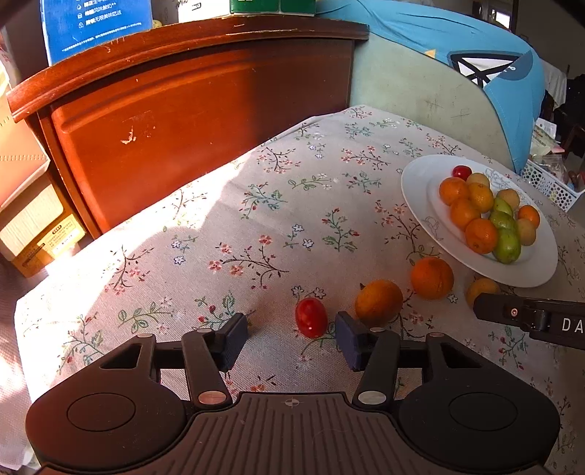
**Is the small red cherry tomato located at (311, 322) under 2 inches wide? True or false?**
true

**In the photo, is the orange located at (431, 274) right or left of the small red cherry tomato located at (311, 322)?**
right

